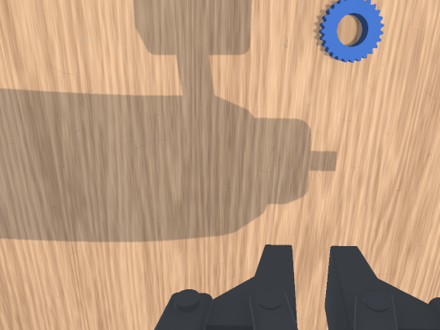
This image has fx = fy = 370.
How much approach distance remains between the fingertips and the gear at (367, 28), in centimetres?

9.9 centimetres

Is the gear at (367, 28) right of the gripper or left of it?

right

